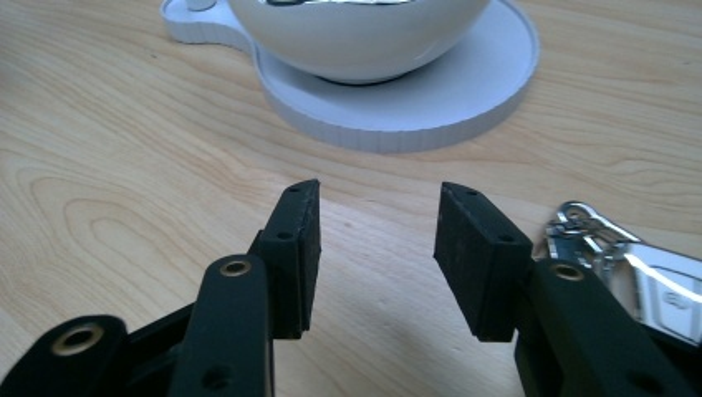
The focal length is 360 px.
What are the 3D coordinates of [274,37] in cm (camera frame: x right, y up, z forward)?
(-3.2, 6.8, 15.2)

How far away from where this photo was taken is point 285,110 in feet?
0.625

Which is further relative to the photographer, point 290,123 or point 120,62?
point 120,62

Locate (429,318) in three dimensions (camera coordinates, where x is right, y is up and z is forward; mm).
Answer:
(30, -45, 134)

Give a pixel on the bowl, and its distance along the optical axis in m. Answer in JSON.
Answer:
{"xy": [356, 33], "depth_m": 0.141}

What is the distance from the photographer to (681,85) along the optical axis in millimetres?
198

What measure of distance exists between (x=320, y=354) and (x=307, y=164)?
91 millimetres

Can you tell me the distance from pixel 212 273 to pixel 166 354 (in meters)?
0.016

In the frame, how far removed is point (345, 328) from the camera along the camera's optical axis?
0.439ft

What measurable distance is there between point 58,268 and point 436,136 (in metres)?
0.181

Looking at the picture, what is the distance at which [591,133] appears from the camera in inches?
7.16

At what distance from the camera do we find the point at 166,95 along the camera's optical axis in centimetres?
22.2

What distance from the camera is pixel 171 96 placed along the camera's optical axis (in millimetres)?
221

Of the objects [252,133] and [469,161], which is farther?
[252,133]

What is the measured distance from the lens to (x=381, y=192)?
168 millimetres

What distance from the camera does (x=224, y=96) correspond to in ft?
0.710

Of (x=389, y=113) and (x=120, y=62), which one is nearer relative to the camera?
(x=389, y=113)

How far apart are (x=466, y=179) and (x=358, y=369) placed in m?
0.097
